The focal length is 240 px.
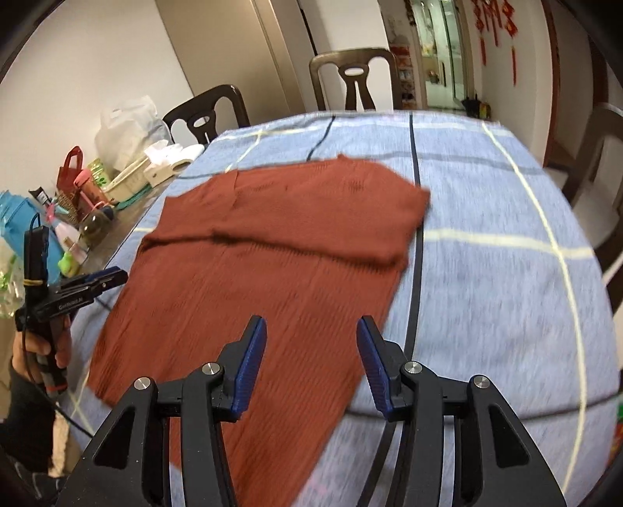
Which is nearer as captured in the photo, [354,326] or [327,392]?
[327,392]

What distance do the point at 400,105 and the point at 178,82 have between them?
1149mm

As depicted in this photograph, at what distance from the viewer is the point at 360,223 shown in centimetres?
21.8

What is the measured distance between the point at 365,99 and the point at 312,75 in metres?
0.269

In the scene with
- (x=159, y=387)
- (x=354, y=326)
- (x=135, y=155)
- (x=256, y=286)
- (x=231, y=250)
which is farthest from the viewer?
(x=135, y=155)

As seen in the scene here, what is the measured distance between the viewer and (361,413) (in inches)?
4.88

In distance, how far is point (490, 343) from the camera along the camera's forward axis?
0.404ft

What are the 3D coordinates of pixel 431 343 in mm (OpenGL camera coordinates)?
(82, -54, -140)

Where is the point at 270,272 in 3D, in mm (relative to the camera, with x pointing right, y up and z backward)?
(-34, -9, -212)

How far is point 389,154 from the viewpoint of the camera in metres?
0.305

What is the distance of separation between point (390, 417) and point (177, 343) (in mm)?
187

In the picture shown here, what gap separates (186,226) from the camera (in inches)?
12.14

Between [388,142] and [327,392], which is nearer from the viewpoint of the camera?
[327,392]

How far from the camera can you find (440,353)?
13.3 cm

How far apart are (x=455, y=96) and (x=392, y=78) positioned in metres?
3.186

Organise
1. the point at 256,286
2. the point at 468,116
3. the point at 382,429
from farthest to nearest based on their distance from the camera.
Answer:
the point at 468,116, the point at 256,286, the point at 382,429

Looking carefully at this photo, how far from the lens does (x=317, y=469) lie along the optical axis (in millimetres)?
105

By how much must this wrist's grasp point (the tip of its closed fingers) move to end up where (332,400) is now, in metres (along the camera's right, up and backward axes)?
(0.013, -0.048, 0.000)

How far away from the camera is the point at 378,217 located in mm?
215

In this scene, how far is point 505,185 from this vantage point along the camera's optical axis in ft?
0.697

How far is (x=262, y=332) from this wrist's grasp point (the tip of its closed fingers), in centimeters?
3.0

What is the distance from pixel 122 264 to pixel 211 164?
0.284 m

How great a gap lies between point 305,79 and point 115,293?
1.165 meters

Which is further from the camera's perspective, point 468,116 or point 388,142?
point 468,116

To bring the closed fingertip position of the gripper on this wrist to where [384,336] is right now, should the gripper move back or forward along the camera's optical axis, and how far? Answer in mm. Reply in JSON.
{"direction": "forward", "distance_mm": 24}

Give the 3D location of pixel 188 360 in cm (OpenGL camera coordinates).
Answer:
(-10.0, -8.1, -16.9)

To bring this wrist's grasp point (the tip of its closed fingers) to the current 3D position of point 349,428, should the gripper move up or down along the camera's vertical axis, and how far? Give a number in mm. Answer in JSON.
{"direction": "down", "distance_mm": 64}
